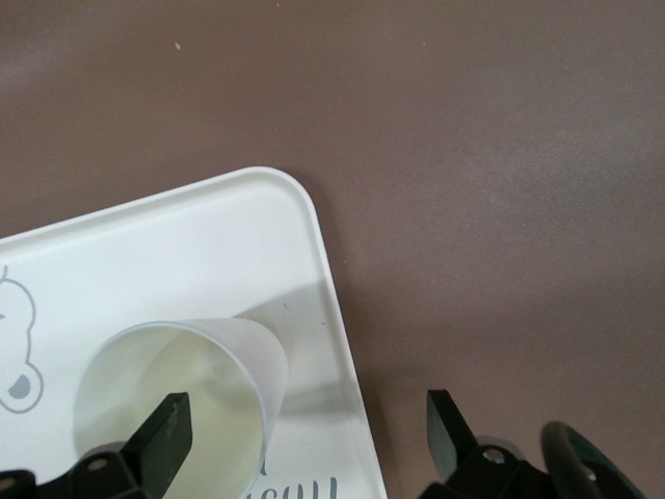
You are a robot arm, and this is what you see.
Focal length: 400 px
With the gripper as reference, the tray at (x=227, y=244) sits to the left.
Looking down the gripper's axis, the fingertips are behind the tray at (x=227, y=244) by 8cm.
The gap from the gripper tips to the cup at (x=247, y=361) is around 3cm.
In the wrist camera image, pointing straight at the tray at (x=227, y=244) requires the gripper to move up.
